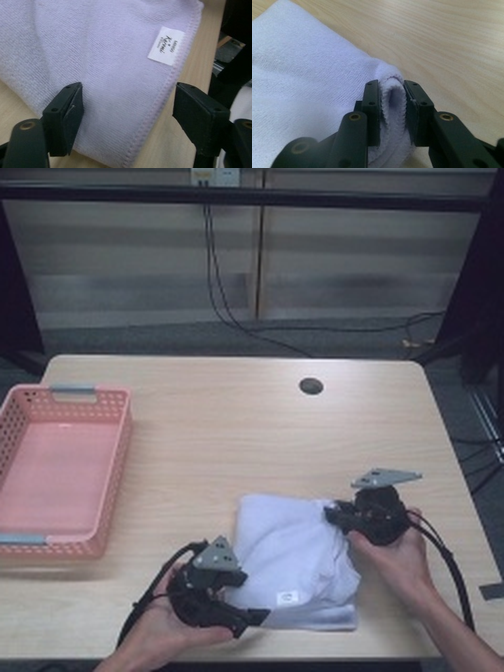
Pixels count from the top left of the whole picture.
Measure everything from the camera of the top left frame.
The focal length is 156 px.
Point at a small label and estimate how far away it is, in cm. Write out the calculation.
Pixel: (165, 46)
Edges: (155, 40), (178, 49)
Size in pixels = sqrt((178 - 155)^2 + (49 - 40)^2) = 25 px
Physical size: about 2.5 cm
Distance from the camera = focal length * physical size / size in pixels = 156 * 2.5 / 25 = 15.6 cm
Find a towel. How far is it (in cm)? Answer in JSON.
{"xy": [105, 51], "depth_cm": 14.3}
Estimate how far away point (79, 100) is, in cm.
9.4
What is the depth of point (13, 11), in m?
0.124
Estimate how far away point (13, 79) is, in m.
0.100
